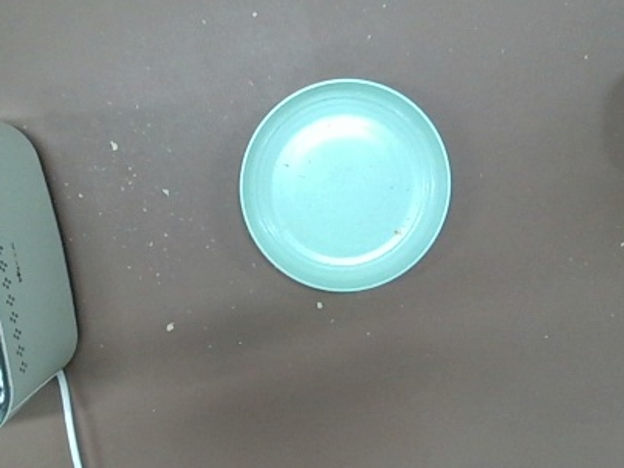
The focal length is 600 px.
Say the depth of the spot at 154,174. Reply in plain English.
The picture puts the spot at 154,174 at a depth of 58.1 centimetres.
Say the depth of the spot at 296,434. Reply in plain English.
The picture puts the spot at 296,434 at a depth of 61.9 centimetres.
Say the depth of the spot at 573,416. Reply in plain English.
The picture puts the spot at 573,416 at a depth of 63.8 centimetres.
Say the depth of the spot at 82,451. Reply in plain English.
The picture puts the spot at 82,451 at a depth of 60.5 centimetres.
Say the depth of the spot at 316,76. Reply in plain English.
The picture puts the spot at 316,76 at a depth of 58.2 centimetres.
